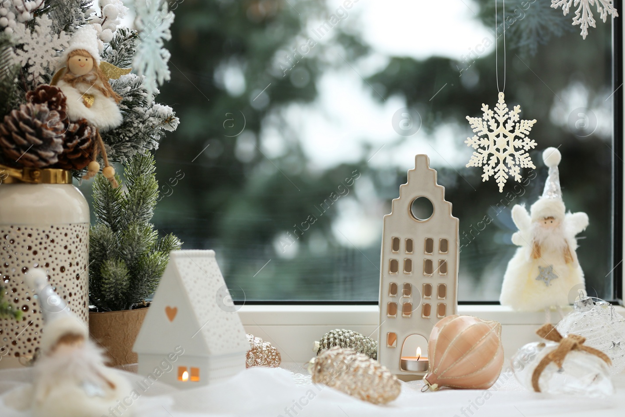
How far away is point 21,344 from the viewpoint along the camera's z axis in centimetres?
78

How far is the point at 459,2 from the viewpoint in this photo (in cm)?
121

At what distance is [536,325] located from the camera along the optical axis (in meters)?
1.11

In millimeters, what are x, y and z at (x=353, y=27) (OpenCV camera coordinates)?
(91, -402, 1196)

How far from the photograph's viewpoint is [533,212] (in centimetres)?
108

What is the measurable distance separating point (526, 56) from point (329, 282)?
0.68 meters

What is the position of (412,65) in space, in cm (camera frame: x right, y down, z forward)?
(23, -32, 121)

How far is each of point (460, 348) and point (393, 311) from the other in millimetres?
165

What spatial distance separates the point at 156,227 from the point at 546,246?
32.2 inches

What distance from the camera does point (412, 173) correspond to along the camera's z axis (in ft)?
3.24

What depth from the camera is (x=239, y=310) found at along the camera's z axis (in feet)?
3.64

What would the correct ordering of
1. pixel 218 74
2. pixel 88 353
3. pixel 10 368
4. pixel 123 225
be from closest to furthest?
pixel 88 353 < pixel 10 368 < pixel 123 225 < pixel 218 74

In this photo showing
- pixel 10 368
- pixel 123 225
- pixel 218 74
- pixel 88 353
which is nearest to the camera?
pixel 88 353

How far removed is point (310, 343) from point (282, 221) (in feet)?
0.90

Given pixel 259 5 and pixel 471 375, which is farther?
pixel 259 5

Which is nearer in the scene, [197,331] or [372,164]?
[197,331]

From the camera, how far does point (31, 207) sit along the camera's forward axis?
784 mm

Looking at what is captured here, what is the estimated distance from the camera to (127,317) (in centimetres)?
92

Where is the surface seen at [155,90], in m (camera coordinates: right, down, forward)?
(-0.23, -0.17, 0.80)

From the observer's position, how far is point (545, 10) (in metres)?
1.22

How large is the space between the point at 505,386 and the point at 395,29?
30.6 inches

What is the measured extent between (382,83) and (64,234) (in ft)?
2.40

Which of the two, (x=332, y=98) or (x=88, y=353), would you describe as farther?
(x=332, y=98)
